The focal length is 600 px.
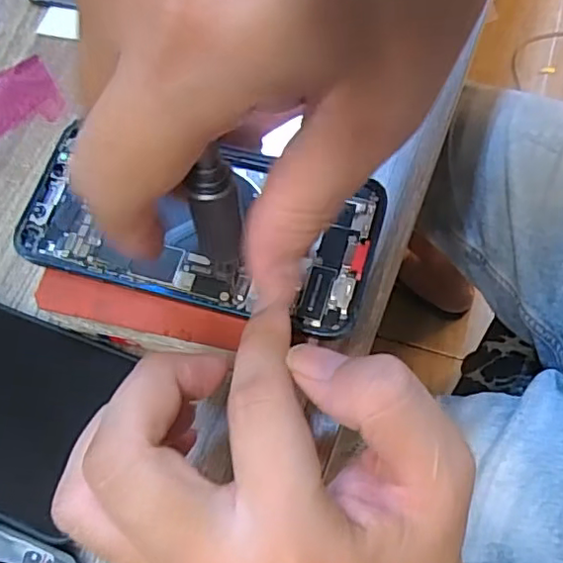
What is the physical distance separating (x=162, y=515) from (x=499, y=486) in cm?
27.1

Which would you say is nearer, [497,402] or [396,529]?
[396,529]

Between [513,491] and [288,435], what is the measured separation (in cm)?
25.0

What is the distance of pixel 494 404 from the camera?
1.425ft

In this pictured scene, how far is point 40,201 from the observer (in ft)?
0.857

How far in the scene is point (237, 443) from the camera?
17.2 centimetres

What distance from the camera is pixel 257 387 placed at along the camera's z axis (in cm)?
17.7

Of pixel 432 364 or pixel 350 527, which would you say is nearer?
pixel 350 527

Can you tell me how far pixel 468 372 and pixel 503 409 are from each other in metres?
0.130

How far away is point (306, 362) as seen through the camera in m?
0.183

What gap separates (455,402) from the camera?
0.446 metres

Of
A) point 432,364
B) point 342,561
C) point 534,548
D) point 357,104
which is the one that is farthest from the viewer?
point 432,364

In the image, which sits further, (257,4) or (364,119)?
(364,119)

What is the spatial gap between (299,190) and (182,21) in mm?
56

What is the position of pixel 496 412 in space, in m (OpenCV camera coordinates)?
(0.155, 0.095, 0.422)

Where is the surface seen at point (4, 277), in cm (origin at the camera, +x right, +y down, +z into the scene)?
(-13.8, -0.2, 30.2)

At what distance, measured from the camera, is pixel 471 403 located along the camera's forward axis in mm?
441

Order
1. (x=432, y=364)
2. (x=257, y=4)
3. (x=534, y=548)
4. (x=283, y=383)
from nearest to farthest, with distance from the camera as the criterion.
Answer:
(x=257, y=4) < (x=283, y=383) < (x=534, y=548) < (x=432, y=364)

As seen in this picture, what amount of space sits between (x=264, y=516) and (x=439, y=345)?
35.44 inches

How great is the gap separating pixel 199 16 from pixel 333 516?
5.04 inches

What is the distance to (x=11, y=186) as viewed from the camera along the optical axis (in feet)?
1.055

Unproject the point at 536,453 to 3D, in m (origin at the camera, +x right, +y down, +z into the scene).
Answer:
(0.163, 0.110, 0.371)

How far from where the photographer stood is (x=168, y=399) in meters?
0.176
